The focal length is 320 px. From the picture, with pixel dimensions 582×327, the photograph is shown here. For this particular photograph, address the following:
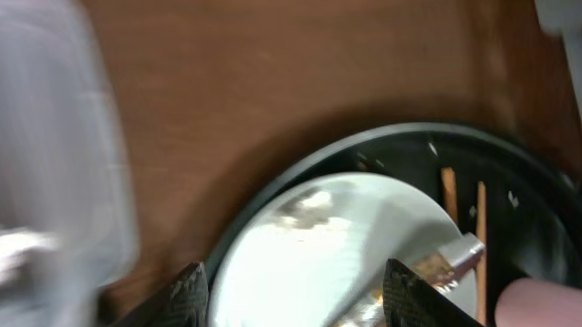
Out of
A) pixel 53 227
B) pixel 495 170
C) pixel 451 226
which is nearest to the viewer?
pixel 53 227

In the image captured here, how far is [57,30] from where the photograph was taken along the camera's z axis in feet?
0.67

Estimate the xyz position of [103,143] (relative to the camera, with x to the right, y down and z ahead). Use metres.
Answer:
(-0.121, -0.013, 0.210)

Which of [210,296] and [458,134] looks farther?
[458,134]

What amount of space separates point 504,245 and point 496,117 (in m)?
0.11

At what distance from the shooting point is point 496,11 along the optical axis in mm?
265

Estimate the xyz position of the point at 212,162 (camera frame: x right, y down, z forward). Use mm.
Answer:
(-55, -1, 226)

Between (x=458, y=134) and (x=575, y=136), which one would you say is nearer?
(x=458, y=134)

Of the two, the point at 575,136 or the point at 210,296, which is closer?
the point at 210,296

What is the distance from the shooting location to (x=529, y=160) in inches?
9.72

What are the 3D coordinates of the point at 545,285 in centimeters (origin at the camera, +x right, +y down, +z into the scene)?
(20.1, 9.6, 24.8)

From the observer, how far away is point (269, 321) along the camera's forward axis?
22.5cm

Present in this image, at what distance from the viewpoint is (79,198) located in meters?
0.21

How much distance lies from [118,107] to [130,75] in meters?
0.02

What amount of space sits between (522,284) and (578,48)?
0.645 feet

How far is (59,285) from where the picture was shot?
20.4 centimetres

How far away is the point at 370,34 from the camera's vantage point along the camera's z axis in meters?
0.25

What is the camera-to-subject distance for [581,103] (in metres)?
0.27

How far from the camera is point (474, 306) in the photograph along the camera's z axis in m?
0.25

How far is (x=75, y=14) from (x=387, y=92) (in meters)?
0.22

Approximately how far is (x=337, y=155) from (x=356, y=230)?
5.9 centimetres

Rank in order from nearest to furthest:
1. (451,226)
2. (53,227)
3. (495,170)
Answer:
(53,227) → (451,226) → (495,170)

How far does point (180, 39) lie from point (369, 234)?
0.19 meters
